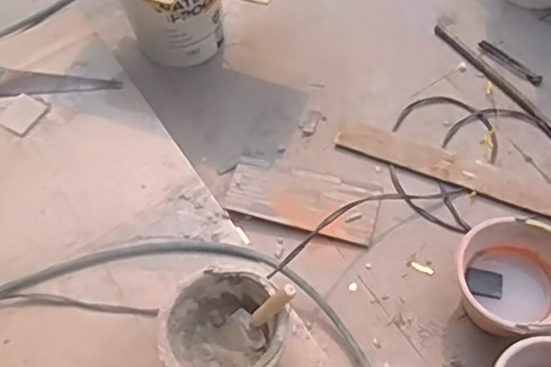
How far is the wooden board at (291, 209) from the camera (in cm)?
157.7
